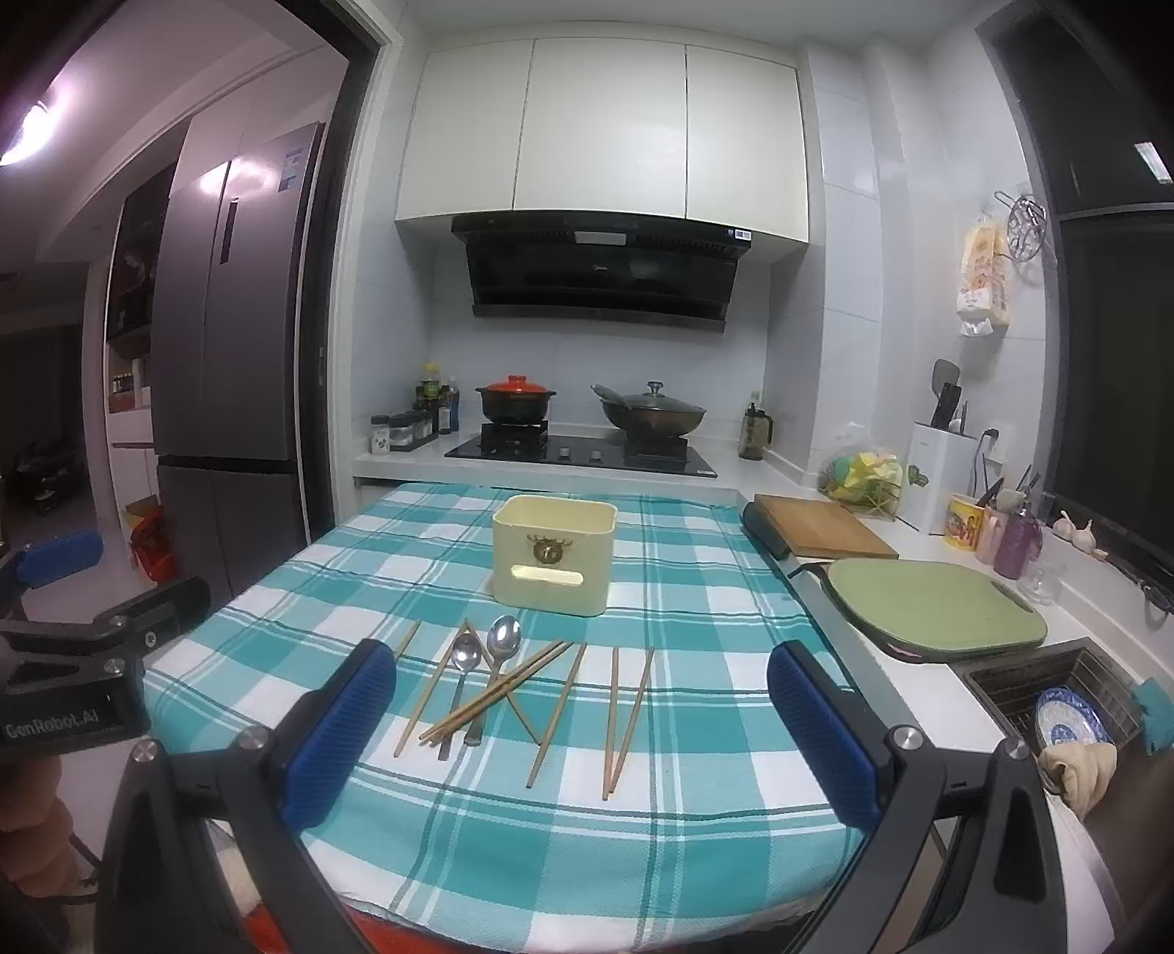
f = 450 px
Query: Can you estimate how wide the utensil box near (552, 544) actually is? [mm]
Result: approximately 156mm
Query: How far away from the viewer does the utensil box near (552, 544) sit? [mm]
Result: approximately 574mm
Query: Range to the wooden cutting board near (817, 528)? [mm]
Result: approximately 767mm
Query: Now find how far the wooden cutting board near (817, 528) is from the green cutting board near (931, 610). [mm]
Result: approximately 315mm
